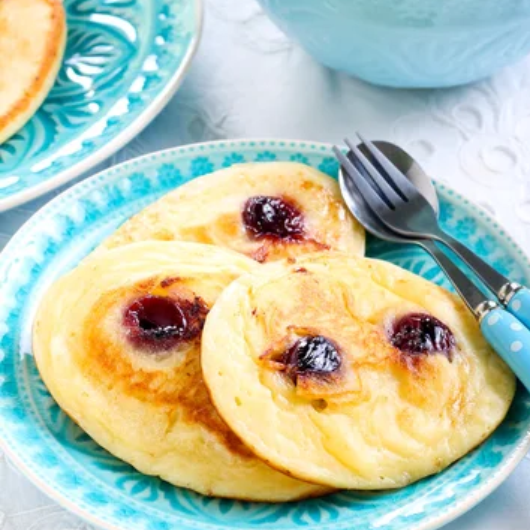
Operator: For this image, determine the depth of the golden pancake at (352, 372). In cm, please. Tell me briefly.
Robot: Approximately 49.9 centimetres.
Operator: what depth is the stack of pancake at (264, 346) at
In cm, please. Answer in a sentence.
Robot: The stack of pancake at (264, 346) sits about 49.9 centimetres away.
Operator: The fork tine at (375, 175) from the golden pancake at (352, 372), distance? In cm, please. Tell me briefly.
Robot: Around 10.0 centimetres, point to point.
Operator: Need depth of the fork tine at (375, 175) from the camera. In cm, please. Tell me briefly.
Robot: Maybe 57.9 centimetres.
Operator: How far is it from pixel (101, 306) over to the stack of pancake at (264, 346)? In cm, please. Tell me briefly.
Robot: Estimated: 5.4 centimetres.
Operator: Pixel (122, 23) is how far from pixel (343, 23)? In cm, please. Tell me briefly.
Robot: 10.7 centimetres or so.
Operator: How far back from the lens is pixel (101, 306)? In cm, please. Answer in a sentence.
Robot: I'd say 51.6 centimetres.
Operator: What's the camera depth reading for pixel (297, 337)? In cm, please. Answer in a sentence.
Robot: It's about 50.3 centimetres away.
